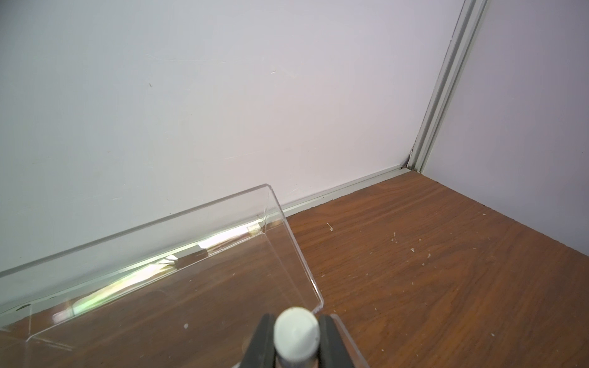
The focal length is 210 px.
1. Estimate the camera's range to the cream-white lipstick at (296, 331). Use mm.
73
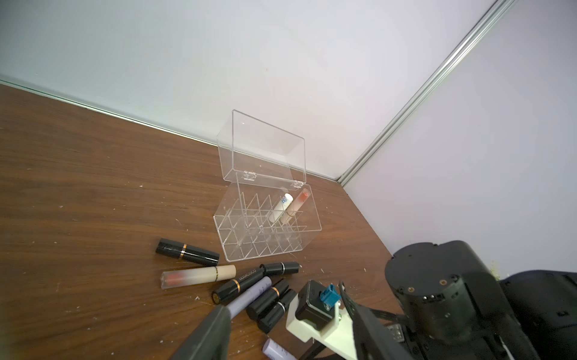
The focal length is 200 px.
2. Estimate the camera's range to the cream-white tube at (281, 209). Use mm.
427
